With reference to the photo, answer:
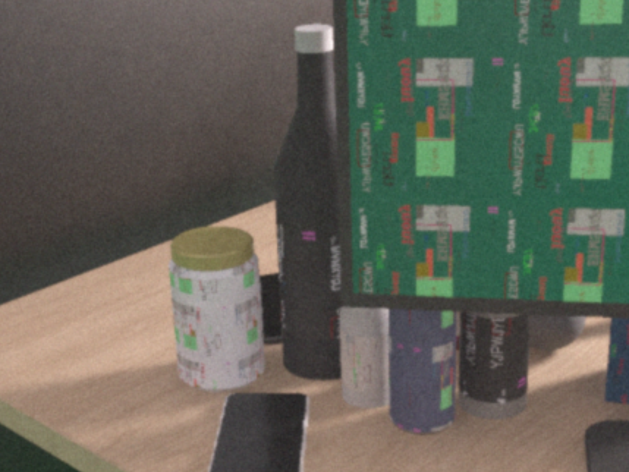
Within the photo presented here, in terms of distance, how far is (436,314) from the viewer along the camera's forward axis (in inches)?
32.92

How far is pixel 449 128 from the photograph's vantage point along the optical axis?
2.359 ft

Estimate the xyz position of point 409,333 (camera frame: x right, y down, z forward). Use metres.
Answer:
(0.073, 0.074, 0.844)

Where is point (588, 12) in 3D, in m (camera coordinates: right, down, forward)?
(0.166, -0.136, 0.679)

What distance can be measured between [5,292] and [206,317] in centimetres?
38.9

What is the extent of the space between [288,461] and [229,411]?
9.2cm

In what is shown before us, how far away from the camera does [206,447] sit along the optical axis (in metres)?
0.869

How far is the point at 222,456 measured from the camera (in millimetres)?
842

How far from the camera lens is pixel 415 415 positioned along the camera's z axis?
868 millimetres

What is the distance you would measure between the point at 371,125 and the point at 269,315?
1.273 feet

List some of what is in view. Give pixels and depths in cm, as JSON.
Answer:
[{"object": "bottle", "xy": [364, 356], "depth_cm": 90.2}, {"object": "jar", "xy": [216, 308], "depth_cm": 91.8}, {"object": "can", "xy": [421, 370], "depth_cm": 85.2}, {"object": "phone", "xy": [260, 447], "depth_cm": 85.2}]

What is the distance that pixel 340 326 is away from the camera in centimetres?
91.3

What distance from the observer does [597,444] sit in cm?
83.9

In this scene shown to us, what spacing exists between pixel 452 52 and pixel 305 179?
231 mm

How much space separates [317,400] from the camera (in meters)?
0.934
